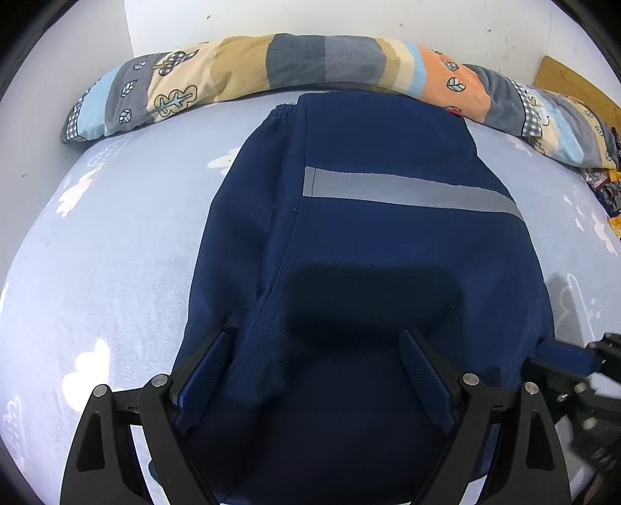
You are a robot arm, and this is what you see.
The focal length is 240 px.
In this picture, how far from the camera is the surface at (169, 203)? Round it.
Estimated at 0.23 m.
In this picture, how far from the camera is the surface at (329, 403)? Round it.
Estimated at 0.09 m.
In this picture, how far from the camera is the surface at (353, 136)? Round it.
Estimated at 0.17 m.
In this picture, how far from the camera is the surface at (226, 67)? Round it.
Estimated at 0.34 m.
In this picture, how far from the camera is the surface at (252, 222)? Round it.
Estimated at 0.14 m.
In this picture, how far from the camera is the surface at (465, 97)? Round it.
Estimated at 0.35 m.
